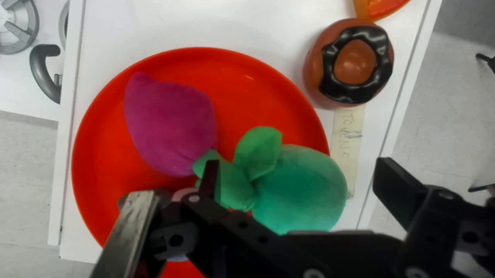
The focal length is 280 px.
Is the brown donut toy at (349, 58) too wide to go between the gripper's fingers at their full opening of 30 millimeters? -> Yep
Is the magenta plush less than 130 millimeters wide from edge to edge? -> Yep
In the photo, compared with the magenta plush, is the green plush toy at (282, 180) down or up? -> Down
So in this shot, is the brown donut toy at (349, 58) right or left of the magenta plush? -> Right
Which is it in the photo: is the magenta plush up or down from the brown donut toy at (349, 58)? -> Down
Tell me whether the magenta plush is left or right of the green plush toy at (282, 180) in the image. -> Left
